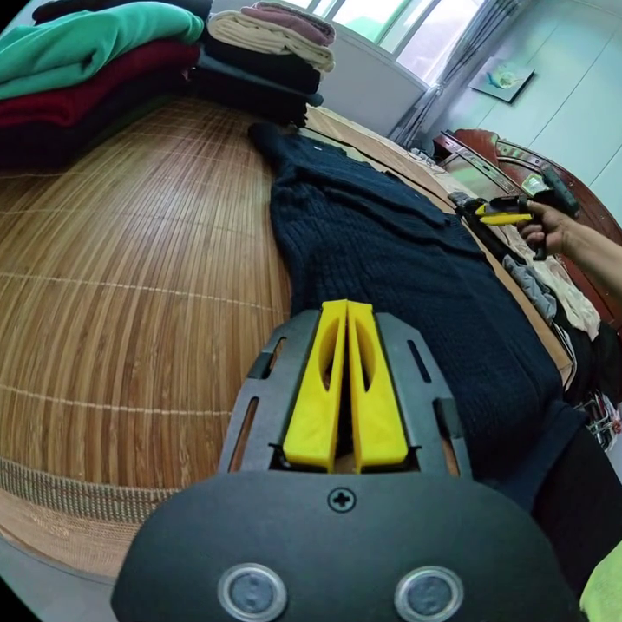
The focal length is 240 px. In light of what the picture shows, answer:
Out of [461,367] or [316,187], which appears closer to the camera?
[461,367]

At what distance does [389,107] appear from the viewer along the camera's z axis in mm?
2132

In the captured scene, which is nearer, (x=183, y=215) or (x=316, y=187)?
(x=183, y=215)

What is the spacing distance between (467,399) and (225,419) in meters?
0.202

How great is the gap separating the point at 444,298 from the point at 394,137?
3016 millimetres

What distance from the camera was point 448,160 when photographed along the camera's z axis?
6.179ft

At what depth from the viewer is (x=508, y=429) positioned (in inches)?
7.51

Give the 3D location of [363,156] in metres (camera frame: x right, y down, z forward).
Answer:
(0.169, -0.532, 0.731)

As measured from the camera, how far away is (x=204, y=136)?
0.351 m

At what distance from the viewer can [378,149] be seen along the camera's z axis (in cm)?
101.9

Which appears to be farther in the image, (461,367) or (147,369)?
(461,367)

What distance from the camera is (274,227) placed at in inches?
9.95

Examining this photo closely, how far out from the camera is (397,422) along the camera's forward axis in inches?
2.64

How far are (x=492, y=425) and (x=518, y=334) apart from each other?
0.924ft

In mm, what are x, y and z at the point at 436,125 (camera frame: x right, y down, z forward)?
(1461, -2296, 2216)

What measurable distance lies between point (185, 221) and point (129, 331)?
12.3 cm

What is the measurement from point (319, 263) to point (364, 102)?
295.5 cm

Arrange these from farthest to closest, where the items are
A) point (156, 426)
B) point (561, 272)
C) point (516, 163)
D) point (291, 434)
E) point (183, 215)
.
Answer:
point (516, 163), point (561, 272), point (183, 215), point (156, 426), point (291, 434)

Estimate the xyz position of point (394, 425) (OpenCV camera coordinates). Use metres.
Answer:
(0.024, 0.035, 0.066)

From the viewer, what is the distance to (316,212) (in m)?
0.290

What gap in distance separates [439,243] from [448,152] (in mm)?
2330

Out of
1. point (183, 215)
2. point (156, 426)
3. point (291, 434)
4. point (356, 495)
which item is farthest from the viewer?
point (183, 215)

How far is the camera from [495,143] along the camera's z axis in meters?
1.542
